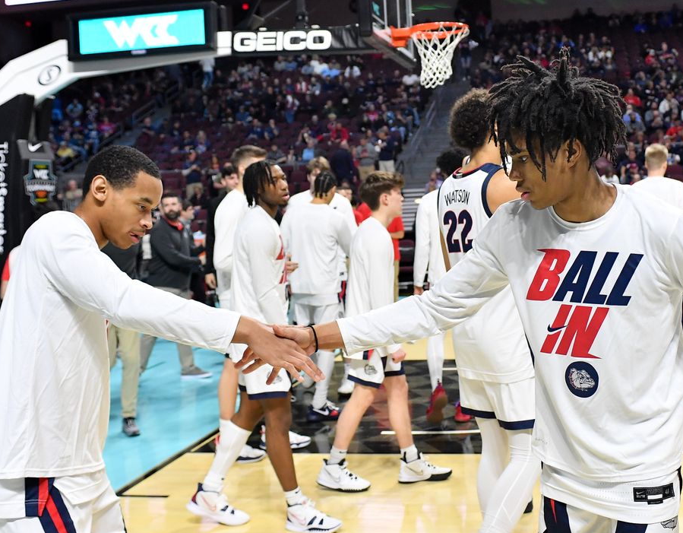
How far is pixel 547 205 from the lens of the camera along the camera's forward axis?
2.14 metres

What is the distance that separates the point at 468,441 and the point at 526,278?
370cm

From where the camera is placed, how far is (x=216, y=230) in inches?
257

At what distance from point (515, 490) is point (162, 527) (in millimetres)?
2035

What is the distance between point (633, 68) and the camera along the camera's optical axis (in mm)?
21162

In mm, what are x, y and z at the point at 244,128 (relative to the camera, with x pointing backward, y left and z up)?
(-21915, 2538, 3616)

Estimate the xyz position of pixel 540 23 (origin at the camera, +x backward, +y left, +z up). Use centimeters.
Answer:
(-2409, -580, 706)

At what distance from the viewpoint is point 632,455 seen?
2043 millimetres

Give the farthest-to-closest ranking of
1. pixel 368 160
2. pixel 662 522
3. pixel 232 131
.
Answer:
1. pixel 232 131
2. pixel 368 160
3. pixel 662 522

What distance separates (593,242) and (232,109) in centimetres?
2186

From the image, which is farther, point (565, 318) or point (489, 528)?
point (489, 528)

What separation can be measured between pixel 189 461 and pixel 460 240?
9.10 ft

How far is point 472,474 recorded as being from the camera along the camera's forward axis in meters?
5.05

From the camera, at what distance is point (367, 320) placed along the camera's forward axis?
8.11 feet

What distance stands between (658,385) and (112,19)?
6.02m

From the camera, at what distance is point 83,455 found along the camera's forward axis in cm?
240

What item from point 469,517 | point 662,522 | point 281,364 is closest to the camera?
point 662,522

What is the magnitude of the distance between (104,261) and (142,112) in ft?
78.1

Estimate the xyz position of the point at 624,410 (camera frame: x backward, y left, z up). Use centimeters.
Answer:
(-205, -70, -36)

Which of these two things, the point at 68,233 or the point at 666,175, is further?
the point at 666,175

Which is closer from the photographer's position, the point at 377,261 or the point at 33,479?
the point at 33,479

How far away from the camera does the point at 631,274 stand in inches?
80.3

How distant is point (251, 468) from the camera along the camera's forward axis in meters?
5.50
